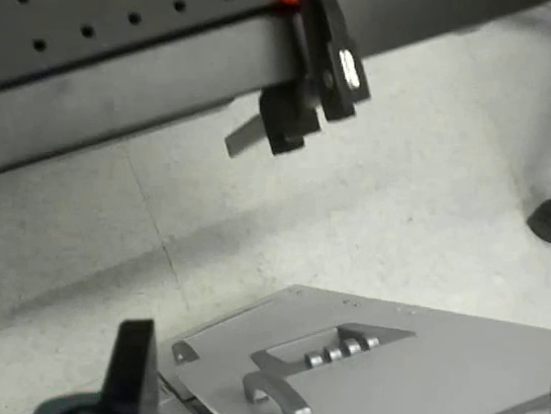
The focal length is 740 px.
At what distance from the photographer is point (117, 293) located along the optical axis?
1.123 meters

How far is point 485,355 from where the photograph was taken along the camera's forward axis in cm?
55.6

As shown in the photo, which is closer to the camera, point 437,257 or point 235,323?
point 235,323

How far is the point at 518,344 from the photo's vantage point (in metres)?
0.560

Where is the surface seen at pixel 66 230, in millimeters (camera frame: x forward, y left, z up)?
(1104, 317, -35)

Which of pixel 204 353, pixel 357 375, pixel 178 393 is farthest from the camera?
pixel 204 353

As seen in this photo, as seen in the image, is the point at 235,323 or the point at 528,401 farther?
the point at 235,323

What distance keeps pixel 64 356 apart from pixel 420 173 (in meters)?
0.661

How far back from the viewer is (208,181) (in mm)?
1179

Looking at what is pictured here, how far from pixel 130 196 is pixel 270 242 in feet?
0.775

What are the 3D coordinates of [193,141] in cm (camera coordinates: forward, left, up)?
(117.5, 13.0, 10.3)

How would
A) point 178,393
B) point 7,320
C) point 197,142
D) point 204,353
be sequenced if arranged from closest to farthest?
point 178,393
point 204,353
point 7,320
point 197,142

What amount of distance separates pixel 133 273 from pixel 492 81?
70.4cm

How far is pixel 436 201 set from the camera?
1295 millimetres

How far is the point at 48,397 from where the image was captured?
1.079 metres

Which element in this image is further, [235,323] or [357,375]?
[235,323]

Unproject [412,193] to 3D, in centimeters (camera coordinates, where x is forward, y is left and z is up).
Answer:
(128.4, -23.2, 2.1)

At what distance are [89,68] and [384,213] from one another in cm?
91.7

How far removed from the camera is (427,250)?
1286 mm

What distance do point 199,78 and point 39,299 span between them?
2.512ft

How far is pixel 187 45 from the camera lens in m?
0.415

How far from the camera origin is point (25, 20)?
38.3cm
